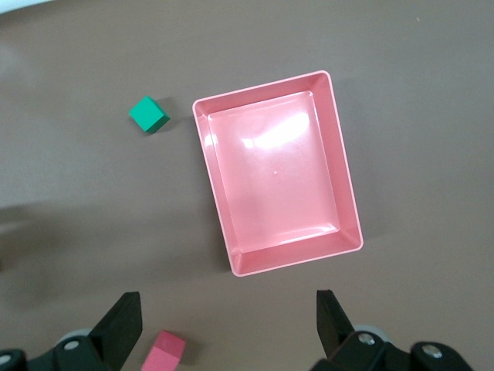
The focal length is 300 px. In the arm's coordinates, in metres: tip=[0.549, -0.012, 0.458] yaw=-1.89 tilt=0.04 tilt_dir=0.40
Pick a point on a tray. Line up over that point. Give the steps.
Tray: at (350, 216)
Spot straight below the gripper: (247, 197)
Error right in the image ~ 0.194 m
Error up in the image ~ -0.034 m
Image right, in the arm's axes = (cos(yaw), sin(yaw)) = (cos(-1.89), sin(-1.89)) = (-0.314, -0.949)
Image up, in the arm's axes = (-sin(yaw), cos(yaw)) = (0.949, -0.314)
Move = error right * image right + error up * image up = 0.194 * (-0.314, -0.949) + (-0.034) * (0.949, -0.314) = (-0.093, -0.173) m
Target = tip + move = (0.549, -0.012) + (-0.093, -0.173) = (0.456, -0.185) m
Distance to move = sqrt((-0.093)**2 + (-0.173)**2) = 0.196 m
Already lined up (within 0.02 m)? 0.196 >= 0.02, so no
